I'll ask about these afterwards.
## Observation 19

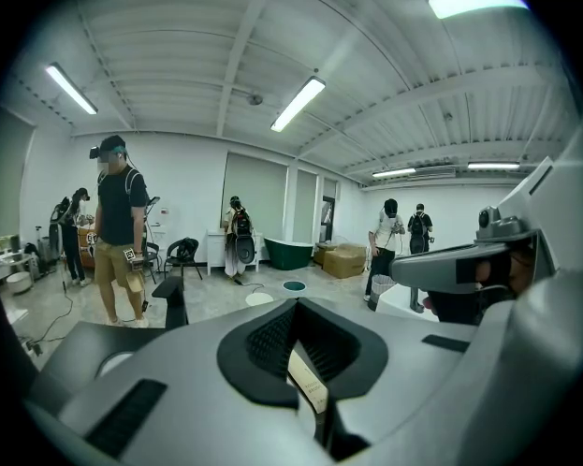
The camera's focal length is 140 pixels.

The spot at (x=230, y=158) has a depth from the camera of 8.9 ft.
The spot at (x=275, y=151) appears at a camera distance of 9.5 ft.
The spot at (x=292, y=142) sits 9.3 ft from the camera.
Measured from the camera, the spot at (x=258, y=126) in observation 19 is 7.4 ft away.
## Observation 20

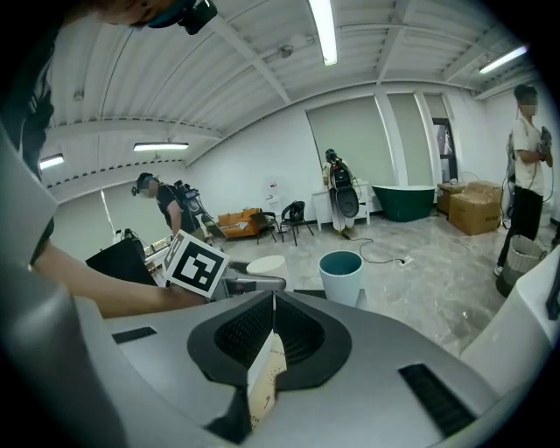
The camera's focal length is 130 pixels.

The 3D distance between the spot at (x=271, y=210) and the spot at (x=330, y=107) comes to 8.3 ft.
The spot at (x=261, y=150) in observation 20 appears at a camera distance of 9.1 ft.
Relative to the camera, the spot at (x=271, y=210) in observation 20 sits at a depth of 9.4 ft.
